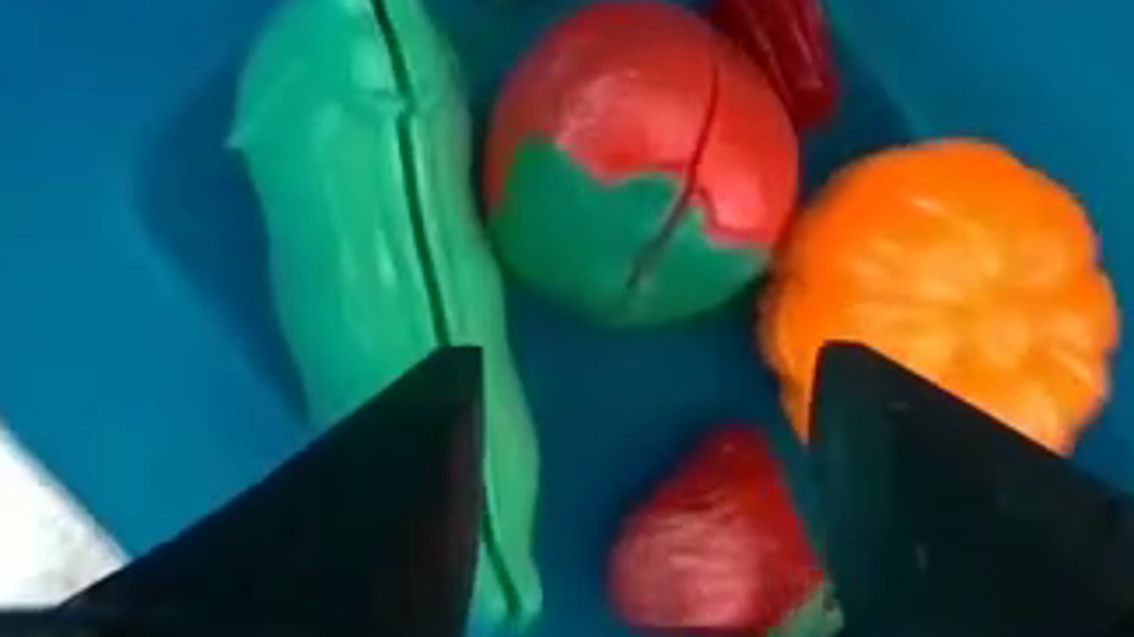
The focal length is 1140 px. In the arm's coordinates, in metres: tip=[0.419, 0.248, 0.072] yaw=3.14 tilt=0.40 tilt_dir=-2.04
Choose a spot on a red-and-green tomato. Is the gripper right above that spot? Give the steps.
Red-and-green tomato: at (642, 159)
Spot straight below the gripper: (547, 334)
Error right in the picture ≈ 0.006 m
Error up in the picture ≈ 0.025 m
Picture right, in the arm's axes = (cos(yaw), sin(yaw)) = (cos(3.14), sin(3.14)) = (-1.000, 0.002)
Picture up, in the arm's axes = (-sin(yaw), cos(yaw)) = (-0.002, -1.000)
Move = error right · picture right + error up · picture up = 0.006 · (-1.000, 0.002) + 0.025 · (-0.002, -1.000) = (-0.006, -0.025) m
New position = tip + move = (0.419, 0.248) + (-0.006, -0.025) = (0.413, 0.223) m
Length of the move = √((-0.006)² + (-0.025)²) = 0.026 m
Lined up (within 0.02 m)? 0.026 ≥ 0.02, so no
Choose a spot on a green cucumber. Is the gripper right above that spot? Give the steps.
Green cucumber: at (376, 229)
Spot straight below the gripper: (547, 334)
Error right in the picture ≈ -0.026 m
Error up in the picture ≈ 0.017 m
Picture right, in the arm's axes = (cos(yaw), sin(yaw)) = (cos(3.14), sin(3.14)) = (-1.000, 0.002)
Picture up, in the arm's axes = (-sin(yaw), cos(yaw)) = (-0.002, -1.000)
Move = error right · picture right + error up · picture up = -0.026 · (-1.000, 0.002) + 0.017 · (-0.002, -1.000) = (0.026, -0.017) m
New position = tip + move = (0.419, 0.248) + (0.026, -0.017) = (0.445, 0.231) m
Length of the move = √(0.026² + (-0.017)²) = 0.031 m
Lined up (within 0.02 m)? 0.031 ≥ 0.02, so no
